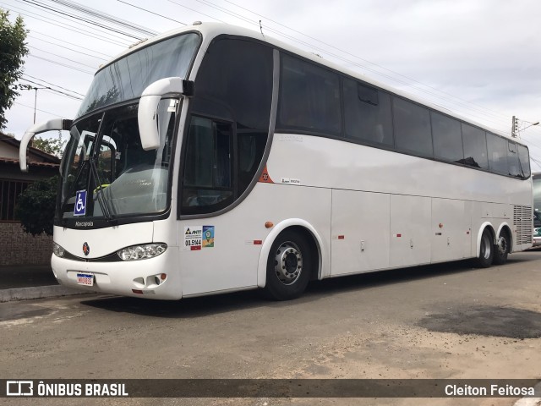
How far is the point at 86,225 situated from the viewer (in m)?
6.36

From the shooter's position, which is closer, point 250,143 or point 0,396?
point 0,396

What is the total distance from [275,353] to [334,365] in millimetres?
645

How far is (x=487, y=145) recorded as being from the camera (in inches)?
555

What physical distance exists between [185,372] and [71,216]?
11.8ft

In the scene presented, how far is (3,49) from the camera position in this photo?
26.6 feet

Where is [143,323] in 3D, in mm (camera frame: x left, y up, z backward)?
(1593, -1508, -5898)

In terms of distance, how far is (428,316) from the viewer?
647 centimetres

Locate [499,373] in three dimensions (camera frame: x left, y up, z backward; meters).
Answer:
(-2.06, -1.54, -4.25)

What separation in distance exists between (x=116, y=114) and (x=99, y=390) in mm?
4003

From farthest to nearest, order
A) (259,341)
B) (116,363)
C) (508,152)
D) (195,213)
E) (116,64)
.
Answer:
(508,152) → (116,64) → (195,213) → (259,341) → (116,363)

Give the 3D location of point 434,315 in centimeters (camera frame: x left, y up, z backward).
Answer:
(-228, -156, -653)

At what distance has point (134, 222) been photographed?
19.2 feet

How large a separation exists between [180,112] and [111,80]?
190cm

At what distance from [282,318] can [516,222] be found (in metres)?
12.3

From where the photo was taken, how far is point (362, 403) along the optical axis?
3514 millimetres

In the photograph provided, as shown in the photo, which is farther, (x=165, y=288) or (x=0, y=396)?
(x=165, y=288)

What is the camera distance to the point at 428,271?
12.6 m

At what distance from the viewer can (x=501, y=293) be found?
850 centimetres

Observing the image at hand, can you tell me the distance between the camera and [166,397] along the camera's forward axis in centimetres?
353

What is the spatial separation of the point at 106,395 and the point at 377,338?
9.74 ft

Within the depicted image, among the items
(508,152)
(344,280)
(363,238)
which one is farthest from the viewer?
(508,152)

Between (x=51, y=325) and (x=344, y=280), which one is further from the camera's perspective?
(x=344, y=280)
